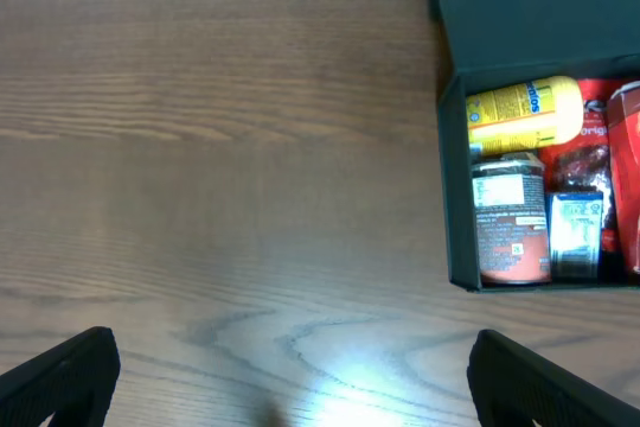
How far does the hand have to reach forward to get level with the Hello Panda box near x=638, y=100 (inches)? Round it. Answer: approx. 9 inches
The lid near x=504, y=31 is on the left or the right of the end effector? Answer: right
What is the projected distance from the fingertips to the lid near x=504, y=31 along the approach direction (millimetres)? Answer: approx. 286 millimetres
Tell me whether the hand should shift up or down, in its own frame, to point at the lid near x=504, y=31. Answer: up
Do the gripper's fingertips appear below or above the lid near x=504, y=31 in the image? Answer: below
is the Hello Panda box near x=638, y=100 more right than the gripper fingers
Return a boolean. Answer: true
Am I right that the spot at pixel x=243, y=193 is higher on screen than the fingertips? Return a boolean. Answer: true
